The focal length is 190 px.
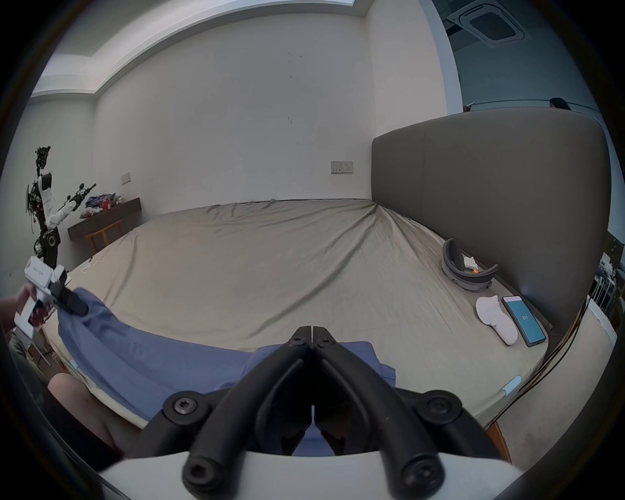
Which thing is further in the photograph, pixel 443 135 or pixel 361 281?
pixel 443 135

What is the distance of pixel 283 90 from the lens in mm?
1052

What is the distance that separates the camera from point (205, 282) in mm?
434

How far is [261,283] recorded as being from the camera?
0.43 metres

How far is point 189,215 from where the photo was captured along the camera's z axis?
1.17 m

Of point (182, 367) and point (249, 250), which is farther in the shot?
point (249, 250)

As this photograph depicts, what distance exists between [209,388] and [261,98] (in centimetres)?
163.5

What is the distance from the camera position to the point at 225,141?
119.1 centimetres

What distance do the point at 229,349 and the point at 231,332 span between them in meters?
0.05

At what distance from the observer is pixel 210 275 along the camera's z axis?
463 millimetres

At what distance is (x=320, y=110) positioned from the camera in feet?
3.74

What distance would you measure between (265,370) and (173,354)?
0.947 ft

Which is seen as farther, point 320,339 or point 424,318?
point 424,318

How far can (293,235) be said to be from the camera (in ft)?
2.34

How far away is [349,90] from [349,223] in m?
1.15

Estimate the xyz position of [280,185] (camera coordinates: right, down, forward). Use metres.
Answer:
(-0.255, -0.509, 1.382)

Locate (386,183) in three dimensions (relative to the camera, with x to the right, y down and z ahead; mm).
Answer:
(479, -436, 1093)

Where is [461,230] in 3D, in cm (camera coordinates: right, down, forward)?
(51.7, -6.8, 50.7)

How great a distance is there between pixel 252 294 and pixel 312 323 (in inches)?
6.25

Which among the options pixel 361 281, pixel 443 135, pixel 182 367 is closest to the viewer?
pixel 182 367

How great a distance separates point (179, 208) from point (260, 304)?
1591 millimetres

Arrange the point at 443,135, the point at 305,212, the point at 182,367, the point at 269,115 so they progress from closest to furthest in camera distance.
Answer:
the point at 182,367
the point at 443,135
the point at 305,212
the point at 269,115

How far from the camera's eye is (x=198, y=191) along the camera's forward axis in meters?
1.34
